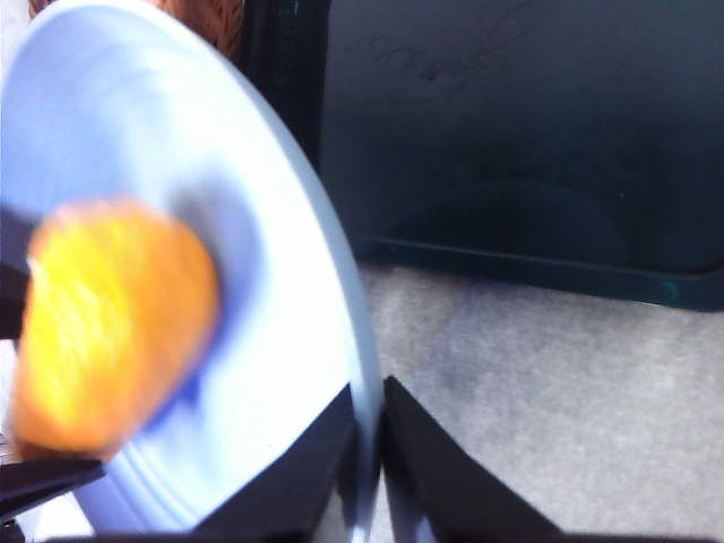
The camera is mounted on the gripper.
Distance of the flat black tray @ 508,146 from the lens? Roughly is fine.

Somewhere near 21 centimetres.

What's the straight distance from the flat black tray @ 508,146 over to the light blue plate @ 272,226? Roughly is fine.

I get 12 centimetres.

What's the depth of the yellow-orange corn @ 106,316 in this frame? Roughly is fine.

About 14 centimetres.

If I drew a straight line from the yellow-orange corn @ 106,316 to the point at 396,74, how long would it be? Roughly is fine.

17 centimetres

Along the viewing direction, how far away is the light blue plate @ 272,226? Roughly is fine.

13 centimetres.

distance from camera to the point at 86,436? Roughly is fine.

16 centimetres or so.

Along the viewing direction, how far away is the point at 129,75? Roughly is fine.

15 centimetres.

